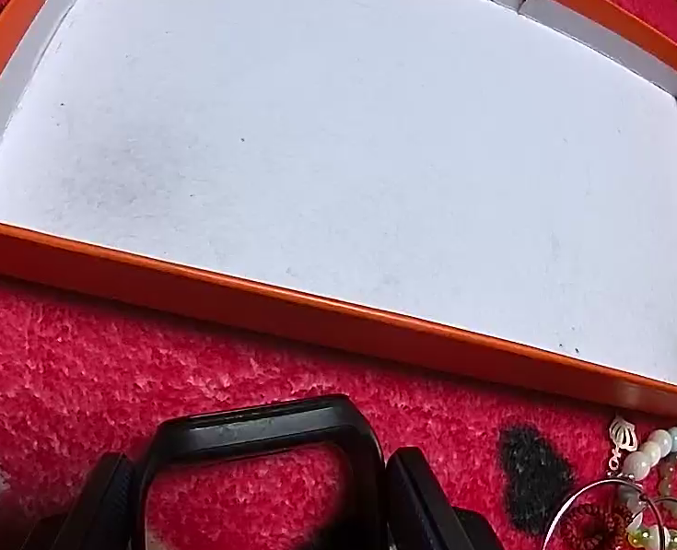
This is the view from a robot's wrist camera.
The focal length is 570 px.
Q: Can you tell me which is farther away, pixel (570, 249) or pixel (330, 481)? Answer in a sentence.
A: Pixel (570, 249) is the farther one.
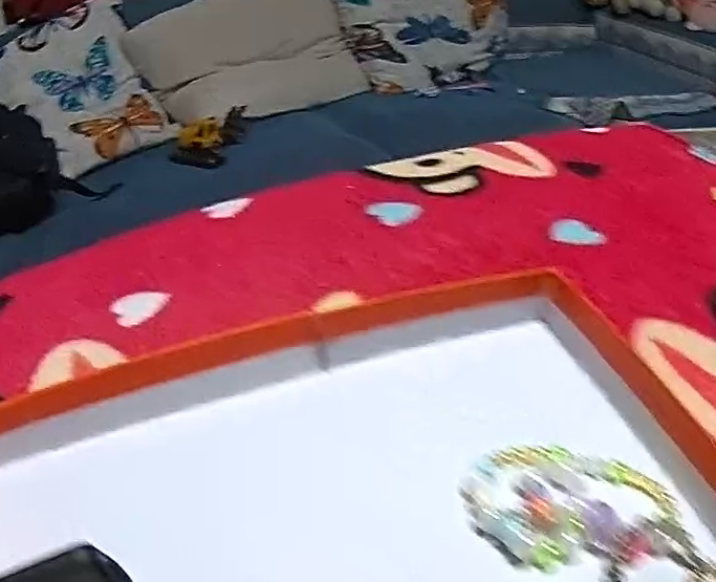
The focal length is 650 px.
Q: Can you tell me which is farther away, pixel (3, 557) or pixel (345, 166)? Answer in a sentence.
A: Pixel (345, 166) is the farther one.
